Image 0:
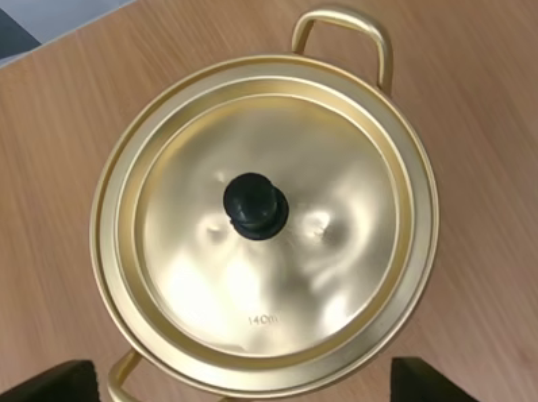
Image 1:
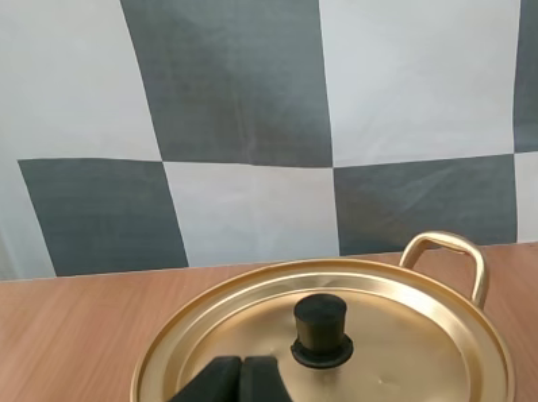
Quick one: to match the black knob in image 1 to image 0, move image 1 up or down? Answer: up
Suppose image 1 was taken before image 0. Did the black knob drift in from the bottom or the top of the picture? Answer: the bottom
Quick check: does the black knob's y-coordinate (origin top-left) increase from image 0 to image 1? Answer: yes
